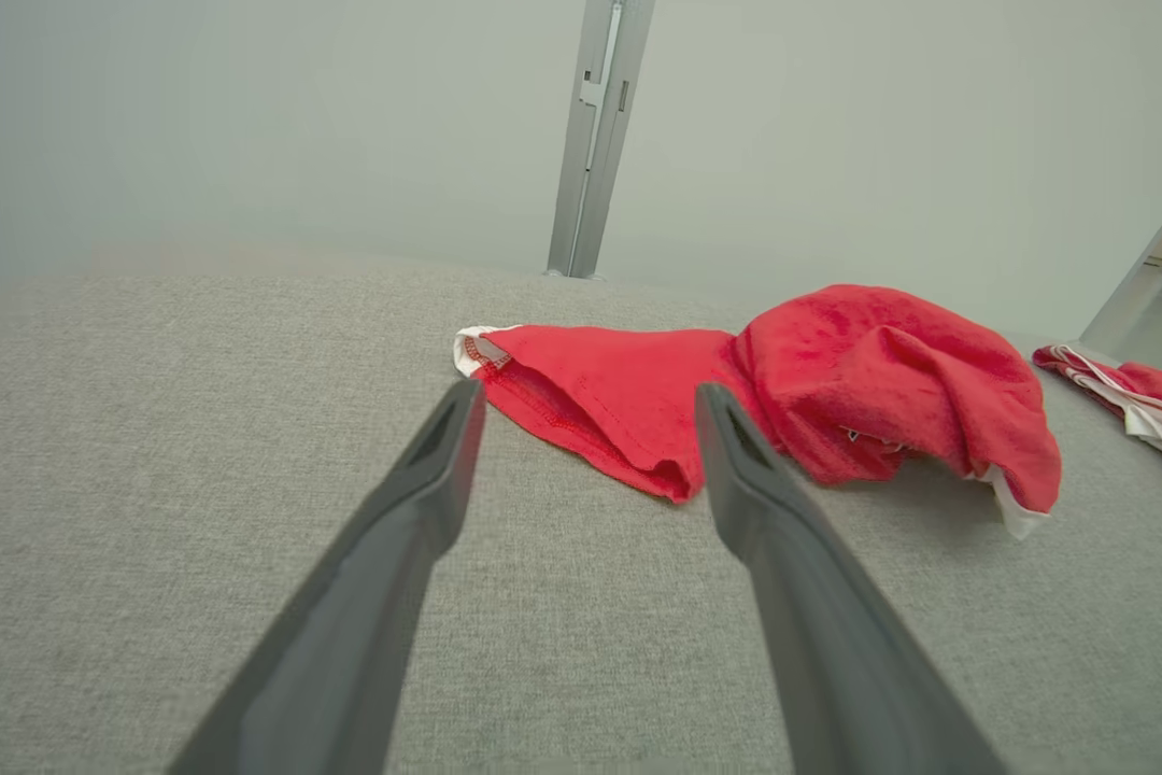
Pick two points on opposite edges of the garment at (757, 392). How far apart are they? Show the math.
Physical size ≈ 29.1 cm
Edge pixels: (455, 362), (1044, 421)
Apparent size = √((1044 - 455)² + (421 - 362)²) = 592 px
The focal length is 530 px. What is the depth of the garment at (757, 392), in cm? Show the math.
Depth = focal length × physical size / apparent size = 530 × 29.1 / 592 = 26.1 cm
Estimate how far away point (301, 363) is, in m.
0.287
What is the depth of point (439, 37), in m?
0.601
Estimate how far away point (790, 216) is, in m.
0.763
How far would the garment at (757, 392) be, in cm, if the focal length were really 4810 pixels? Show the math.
Depth = focal length × physical size / apparent size = 4810 × 29.1 / 592 = 236.4 cm
